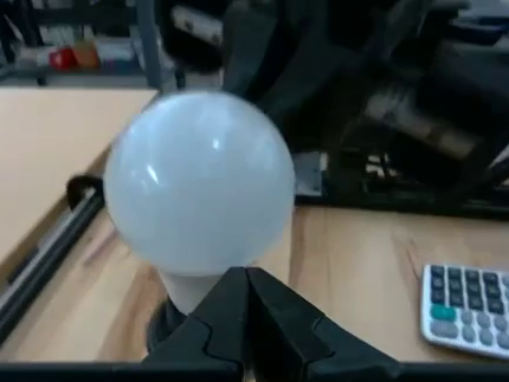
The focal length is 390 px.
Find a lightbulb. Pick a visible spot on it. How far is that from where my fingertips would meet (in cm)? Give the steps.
Where the fingertips would meet: at (246, 283), depth ≈ 11.0 cm
Lightbulb: at (200, 167), depth ≈ 12.4 cm
Forward = object depth − fingertip depth = 12.4 − 11.0 = 1.4 cm
Right of the fingertips ≈ -1.3 cm
Down from the fingertips ≈ -3.5 cm
Total distance = √(forward² + right² + down²) = √(1.4² + (-1.3)² + (-3.5)²) = 4.0 cm
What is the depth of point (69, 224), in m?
0.54
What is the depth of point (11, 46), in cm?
287.6
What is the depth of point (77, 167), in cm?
68.7
